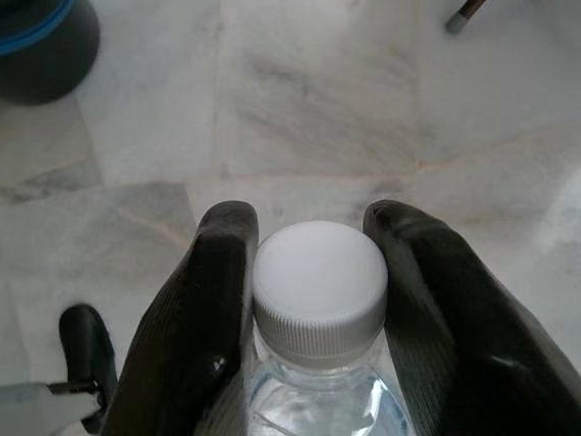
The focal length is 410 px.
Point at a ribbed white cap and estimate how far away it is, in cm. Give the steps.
Position in the image: (319, 276)
Endpoints: (320, 222), (320, 368)
Apparent size = 368 - 222 = 146 px
True size ≈ 3.0 cm
Depth = focal length × true size / apparent size = 410 × 3.0 / 146 = 8.4 cm
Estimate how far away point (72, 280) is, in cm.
66.4
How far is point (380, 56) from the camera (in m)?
0.66
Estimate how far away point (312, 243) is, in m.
0.09
